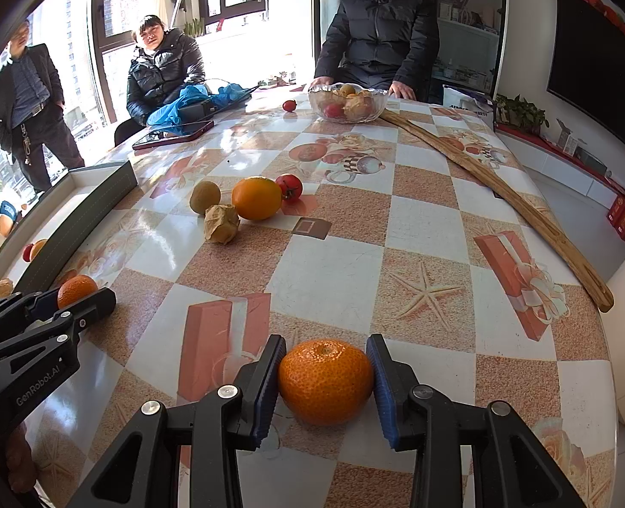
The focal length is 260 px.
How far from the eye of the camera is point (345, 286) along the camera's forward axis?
0.492ft

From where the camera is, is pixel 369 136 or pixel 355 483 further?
pixel 369 136

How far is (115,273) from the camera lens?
0.17 metres

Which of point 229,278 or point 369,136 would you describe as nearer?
point 229,278

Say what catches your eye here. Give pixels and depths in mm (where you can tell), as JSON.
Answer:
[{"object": "tomato", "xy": [289, 187], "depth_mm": 201}, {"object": "husked fruit", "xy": [221, 223], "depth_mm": 163}, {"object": "kiwi", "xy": [205, 198], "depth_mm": 196}, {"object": "dark-walled tray", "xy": [81, 210]}, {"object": "long wooden stick", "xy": [494, 183], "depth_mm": 215}, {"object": "mandarin", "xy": [325, 381], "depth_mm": 82}]

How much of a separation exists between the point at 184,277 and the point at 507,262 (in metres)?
0.23

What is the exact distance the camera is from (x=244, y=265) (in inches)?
6.54

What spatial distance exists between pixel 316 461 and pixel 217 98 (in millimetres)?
591

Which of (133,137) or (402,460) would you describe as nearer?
(402,460)

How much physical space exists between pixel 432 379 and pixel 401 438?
0.206 ft

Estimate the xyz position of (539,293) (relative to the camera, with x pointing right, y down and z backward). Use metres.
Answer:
(0.160, 0.024, -0.133)

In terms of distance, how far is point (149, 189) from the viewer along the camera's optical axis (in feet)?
0.83

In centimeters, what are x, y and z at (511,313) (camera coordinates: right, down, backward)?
(12.3, 3.5, -12.7)

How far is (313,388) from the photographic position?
8.2cm

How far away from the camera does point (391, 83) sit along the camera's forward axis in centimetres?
94.3

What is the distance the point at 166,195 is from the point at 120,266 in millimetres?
95

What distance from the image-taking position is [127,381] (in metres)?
0.11

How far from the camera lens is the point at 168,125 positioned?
17.99 inches
